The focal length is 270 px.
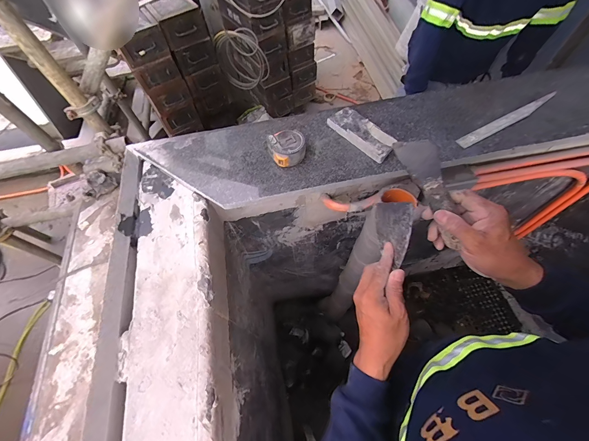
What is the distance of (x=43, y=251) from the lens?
4.577ft

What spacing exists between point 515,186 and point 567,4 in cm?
70.4

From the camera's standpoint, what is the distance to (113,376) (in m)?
0.41

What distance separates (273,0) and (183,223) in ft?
5.37

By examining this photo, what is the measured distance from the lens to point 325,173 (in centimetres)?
53.5

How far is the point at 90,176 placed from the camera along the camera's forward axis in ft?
3.32

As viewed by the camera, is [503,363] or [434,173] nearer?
[503,363]

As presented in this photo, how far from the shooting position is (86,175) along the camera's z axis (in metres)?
1.02

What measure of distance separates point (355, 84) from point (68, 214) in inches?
97.47

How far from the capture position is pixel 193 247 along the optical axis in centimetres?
50.0

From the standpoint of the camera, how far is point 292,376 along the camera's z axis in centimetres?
124.1

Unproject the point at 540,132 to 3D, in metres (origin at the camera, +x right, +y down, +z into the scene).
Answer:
(0.507, -0.182, 0.557)

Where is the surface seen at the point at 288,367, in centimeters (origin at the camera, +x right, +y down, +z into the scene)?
(-2.8, 66.4, 122.1)

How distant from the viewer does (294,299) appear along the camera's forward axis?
4.496ft

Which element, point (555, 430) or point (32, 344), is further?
point (32, 344)

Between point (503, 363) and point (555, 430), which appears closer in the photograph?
point (555, 430)

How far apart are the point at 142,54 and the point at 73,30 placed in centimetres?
29.6

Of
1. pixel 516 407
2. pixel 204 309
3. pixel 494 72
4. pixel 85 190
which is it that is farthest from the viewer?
pixel 494 72

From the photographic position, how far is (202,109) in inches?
68.16

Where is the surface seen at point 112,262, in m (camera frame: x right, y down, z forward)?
(-0.323, 0.074, 0.480)

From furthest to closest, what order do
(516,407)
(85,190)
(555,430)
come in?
(85,190)
(516,407)
(555,430)

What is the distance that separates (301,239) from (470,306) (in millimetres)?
1149

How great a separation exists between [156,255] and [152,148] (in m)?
0.25
